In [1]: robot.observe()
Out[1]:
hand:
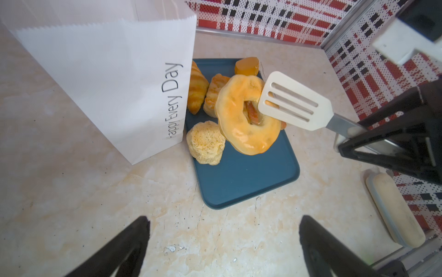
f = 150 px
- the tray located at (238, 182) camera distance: 363 mm
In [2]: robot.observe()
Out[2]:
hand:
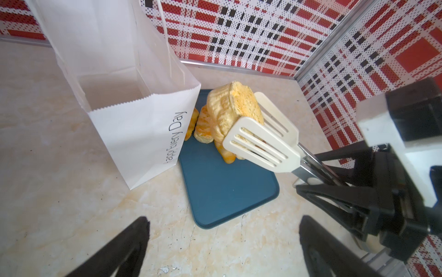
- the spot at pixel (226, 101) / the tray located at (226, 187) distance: 302 mm
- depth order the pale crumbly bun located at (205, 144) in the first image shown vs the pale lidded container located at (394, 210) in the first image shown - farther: the pale lidded container
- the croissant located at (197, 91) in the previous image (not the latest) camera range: 375 mm
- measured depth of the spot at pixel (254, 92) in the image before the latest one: 210 mm
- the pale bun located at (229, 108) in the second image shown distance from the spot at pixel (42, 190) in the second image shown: 393 mm
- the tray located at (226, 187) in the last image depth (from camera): 419 mm
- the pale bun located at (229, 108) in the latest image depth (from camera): 163 mm
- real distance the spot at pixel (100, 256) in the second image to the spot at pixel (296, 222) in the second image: 504 mm
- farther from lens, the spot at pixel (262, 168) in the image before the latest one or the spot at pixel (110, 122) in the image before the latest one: the spot at pixel (262, 168) in the image before the latest one
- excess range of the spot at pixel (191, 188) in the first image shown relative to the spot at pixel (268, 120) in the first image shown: 119 mm
